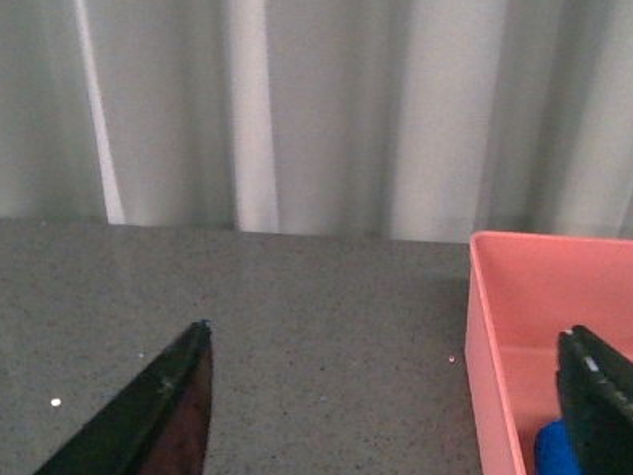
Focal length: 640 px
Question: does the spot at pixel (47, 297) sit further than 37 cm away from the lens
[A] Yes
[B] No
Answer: A

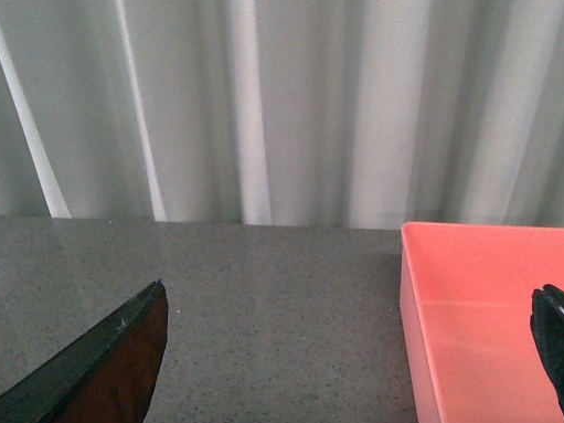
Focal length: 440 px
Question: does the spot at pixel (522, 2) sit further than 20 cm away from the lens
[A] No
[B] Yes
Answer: B

